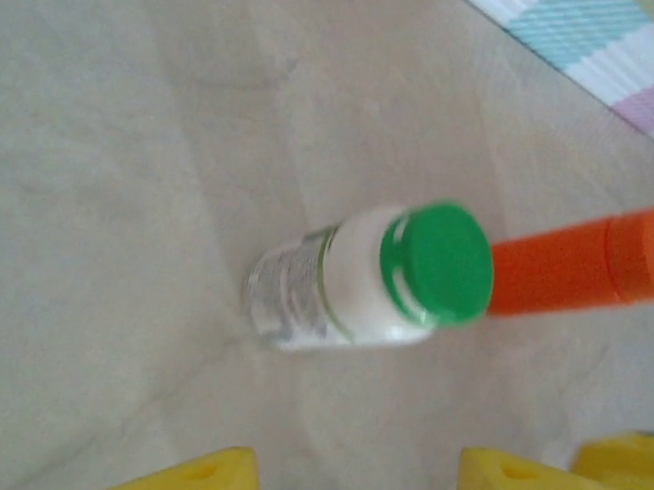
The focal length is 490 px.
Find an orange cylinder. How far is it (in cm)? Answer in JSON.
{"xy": [579, 266], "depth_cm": 27.0}
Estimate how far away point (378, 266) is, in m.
0.157
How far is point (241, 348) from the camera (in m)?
0.222
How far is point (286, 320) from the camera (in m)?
0.198
